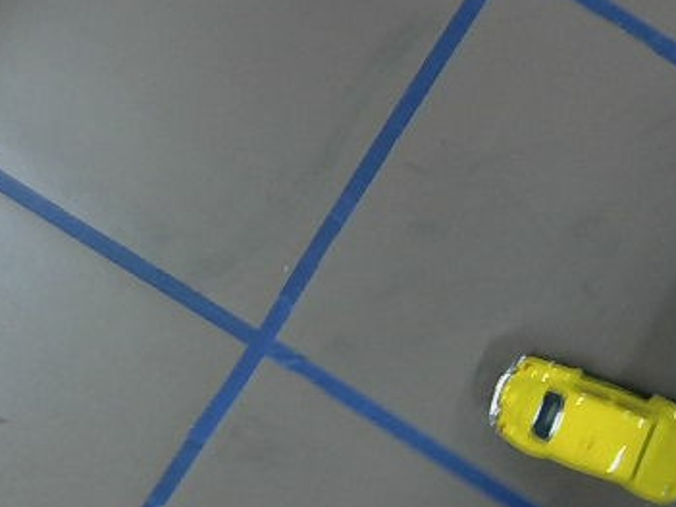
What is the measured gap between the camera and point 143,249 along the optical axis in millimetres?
469

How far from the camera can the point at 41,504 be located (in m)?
0.49

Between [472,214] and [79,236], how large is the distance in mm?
207

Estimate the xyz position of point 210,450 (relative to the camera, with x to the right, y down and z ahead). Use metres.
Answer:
(-0.068, 0.105, 0.481)

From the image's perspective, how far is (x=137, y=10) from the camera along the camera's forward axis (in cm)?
45.5

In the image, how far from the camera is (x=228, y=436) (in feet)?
1.57

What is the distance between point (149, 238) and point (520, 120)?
20.3 cm

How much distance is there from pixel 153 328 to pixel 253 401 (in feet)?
0.22

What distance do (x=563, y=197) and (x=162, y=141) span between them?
211 millimetres

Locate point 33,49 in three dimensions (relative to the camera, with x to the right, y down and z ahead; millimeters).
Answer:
(-158, -106, 459)

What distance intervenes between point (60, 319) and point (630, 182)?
1.010ft

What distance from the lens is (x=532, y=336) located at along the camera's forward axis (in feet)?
1.55

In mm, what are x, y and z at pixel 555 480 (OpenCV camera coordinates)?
(117, 122, 482)

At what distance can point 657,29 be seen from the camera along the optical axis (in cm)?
45.2

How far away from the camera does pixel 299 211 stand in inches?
18.33

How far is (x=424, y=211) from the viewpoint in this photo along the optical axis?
1.525 ft

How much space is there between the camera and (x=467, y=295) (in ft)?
1.54

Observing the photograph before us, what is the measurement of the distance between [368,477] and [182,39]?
251mm
